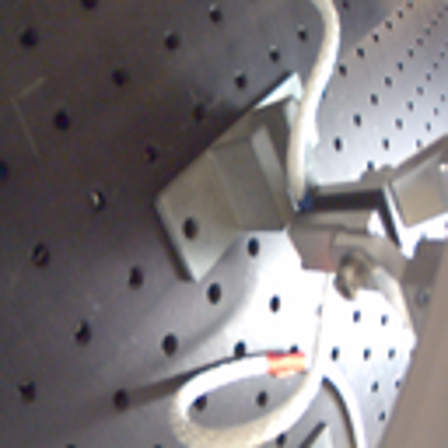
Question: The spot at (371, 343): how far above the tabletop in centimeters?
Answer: 0.0

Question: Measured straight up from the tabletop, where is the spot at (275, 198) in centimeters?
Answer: 2.9

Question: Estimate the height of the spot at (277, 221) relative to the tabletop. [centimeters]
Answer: 2.7

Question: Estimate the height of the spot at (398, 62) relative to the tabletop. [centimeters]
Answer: 0.0

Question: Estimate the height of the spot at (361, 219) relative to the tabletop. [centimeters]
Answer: 5.8

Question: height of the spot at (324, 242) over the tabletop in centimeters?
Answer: 4.3

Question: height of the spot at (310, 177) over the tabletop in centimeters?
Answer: 2.9

